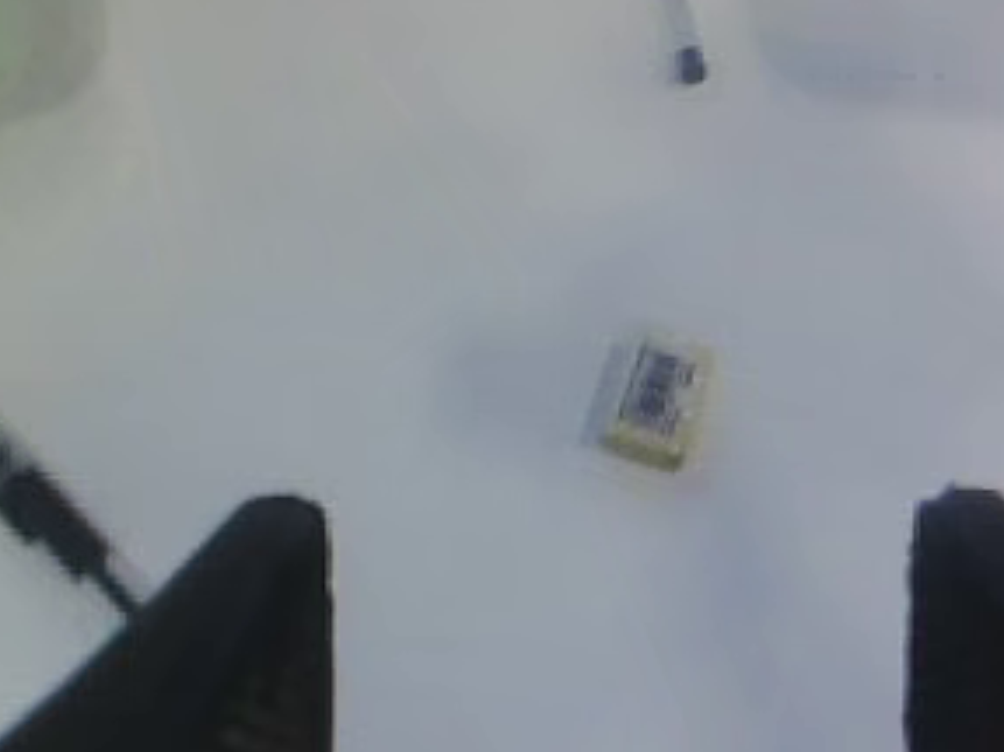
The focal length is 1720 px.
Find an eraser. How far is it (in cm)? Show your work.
Position in the image: (652, 396)
Endpoints: (630, 458), (669, 342)
Apparent size = √((669 - 630)² + (458 - 342)²) = 122 px
True size ≈ 3.3 cm
Distance = focal length × true size / apparent size = 1720 × 3.3 / 122 = 46.5 cm
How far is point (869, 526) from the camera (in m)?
0.451
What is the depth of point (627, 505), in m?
0.448
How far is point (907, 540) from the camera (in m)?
0.450
